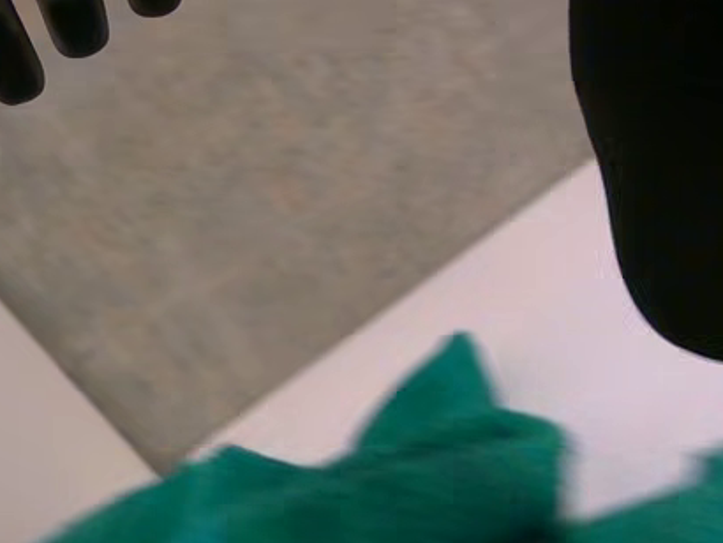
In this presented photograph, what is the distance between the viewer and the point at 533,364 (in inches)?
20.68

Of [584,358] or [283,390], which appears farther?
[283,390]

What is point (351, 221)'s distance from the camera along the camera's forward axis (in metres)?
0.634

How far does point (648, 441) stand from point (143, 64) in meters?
0.466

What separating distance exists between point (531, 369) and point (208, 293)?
0.284 meters

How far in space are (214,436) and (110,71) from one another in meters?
0.347

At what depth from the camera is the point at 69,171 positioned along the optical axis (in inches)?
22.27

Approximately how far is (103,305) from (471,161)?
14.13 inches

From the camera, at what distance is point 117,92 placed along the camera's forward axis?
0.558 m

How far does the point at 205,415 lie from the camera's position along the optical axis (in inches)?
25.55

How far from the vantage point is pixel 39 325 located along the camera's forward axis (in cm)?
59.2

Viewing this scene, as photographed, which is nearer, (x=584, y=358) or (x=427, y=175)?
(x=584, y=358)

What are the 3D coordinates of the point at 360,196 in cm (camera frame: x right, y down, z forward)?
(-0.2, -6.8, 63.0)

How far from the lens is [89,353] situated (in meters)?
0.608

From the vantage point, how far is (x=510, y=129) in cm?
64.6

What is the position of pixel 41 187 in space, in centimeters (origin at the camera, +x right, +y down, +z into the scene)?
(-27.3, -7.1, 56.4)

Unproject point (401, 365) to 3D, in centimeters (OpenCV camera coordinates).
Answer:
(3.3, 8.1, 60.8)

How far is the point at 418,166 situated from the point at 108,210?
279 mm

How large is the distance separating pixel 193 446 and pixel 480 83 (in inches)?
16.92

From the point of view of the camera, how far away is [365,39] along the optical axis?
1.953 feet
